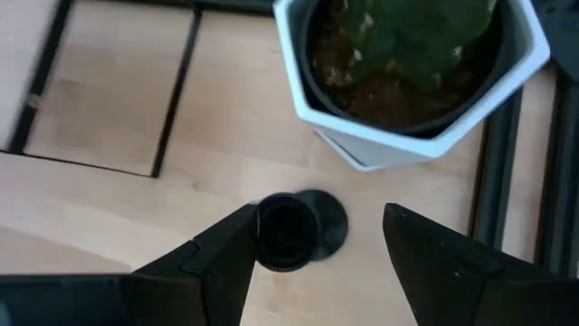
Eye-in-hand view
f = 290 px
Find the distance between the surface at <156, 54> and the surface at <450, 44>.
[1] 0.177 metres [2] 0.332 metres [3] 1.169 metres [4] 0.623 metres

2

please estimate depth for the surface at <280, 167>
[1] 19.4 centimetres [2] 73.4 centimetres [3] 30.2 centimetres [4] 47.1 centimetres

3

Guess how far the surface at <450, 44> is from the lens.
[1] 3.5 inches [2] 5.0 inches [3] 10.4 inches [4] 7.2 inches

2

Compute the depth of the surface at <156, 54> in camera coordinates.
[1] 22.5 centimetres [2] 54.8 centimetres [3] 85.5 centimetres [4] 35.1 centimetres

4

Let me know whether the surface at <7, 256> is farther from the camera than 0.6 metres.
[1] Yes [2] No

2

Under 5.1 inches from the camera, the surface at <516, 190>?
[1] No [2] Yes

1

